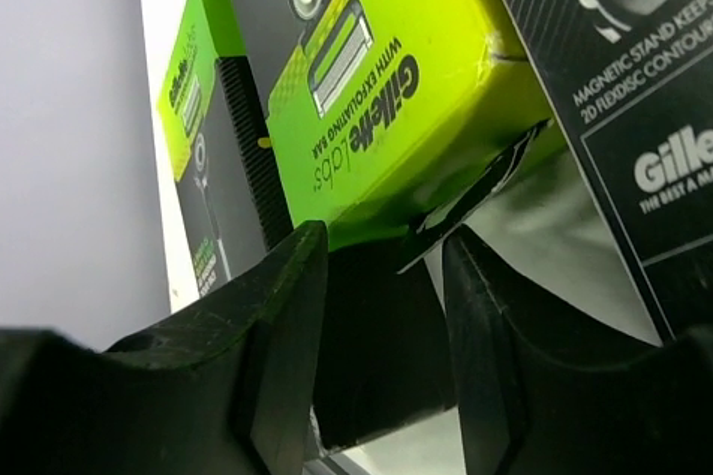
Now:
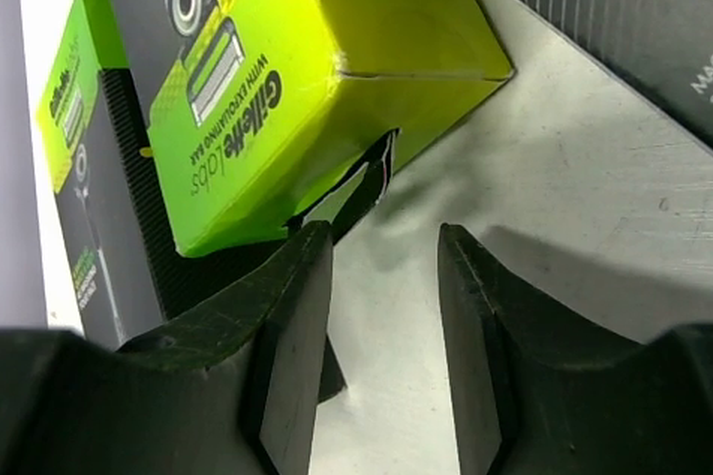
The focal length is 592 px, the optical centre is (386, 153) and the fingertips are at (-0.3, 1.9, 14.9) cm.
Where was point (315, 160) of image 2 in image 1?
[455, 156]
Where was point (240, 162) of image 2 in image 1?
[368, 157]
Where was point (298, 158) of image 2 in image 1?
[438, 153]
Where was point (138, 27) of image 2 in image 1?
[255, 13]
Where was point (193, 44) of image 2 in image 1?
[315, 28]
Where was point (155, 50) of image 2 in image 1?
[273, 36]
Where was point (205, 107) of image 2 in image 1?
[329, 96]
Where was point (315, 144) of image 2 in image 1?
[457, 138]
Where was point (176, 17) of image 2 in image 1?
[295, 0]
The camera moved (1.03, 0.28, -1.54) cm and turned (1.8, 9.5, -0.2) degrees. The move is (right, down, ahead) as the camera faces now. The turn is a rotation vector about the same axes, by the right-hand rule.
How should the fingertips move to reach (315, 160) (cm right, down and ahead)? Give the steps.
Match in image 1: (455, 156)
Lens distortion: small
Without the rotation = (455, 156) rotated by (-1.8, -9.5, 0.2) degrees = (356, 175)
Disparity in x = 356 - 315 = 41 px
Pixels from centre = 356 - 386 = -30 px
Depth = (focal length * move right - pixels from centre * move ahead) / disparity = (592 * 1.03 - (-30) * (-1.54)) / 41 = (609.76 - 46.2) / 41 = 563.56 / 41 = 13.7 cm
Right of the camera = (x - centre x) * depth / focal length = (315 - 386) * 13.7 / 592 = -1.6 cm
Down from the camera = (y - centre y) * depth / focal length = (160 - 153) * 13.7 / 592 = 0.2 cm
From the fingertips = (right, down, depth) - fingertips = (-1.6, 0.2, 13.7) - (-0.3, 1.9, 14.9) = (-1.3, -1.7, -1.2) cm
Would closing now pinch that exact spot? no
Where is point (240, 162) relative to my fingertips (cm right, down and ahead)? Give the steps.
Match in image 1: (368, 157)
Lens distortion: small
Without the rotation = (368, 157) rotated by (-1.8, -9.5, 0.2) degrees = (268, 176)
Disparity in x = 268 - 240 = 28 px
Pixels from centre = 268 - 386 = -118 px
Depth = (focal length * move right - pixels from centre * move ahead) / disparity = (592 * 1.03 - (-118) * (-1.54)) / 28 = (609.76 - 181.72) / 28 = 428.04 / 28 = 15.3 cm
Right of the camera = (x - centre x) * depth / focal length = (240 - 386) * 15.3 / 592 = -3.8 cm
Down from the camera = (y - centre y) * depth / focal length = (162 - 153) * 15.3 / 592 = 0.2 cm
From the fingertips = (right, down, depth) - fingertips = (-3.8, 0.2, 15.3) - (-0.3, 1.9, 14.9) = (-3.5, -1.7, 0.4) cm
Would closing now pinch that exact spot? maybe
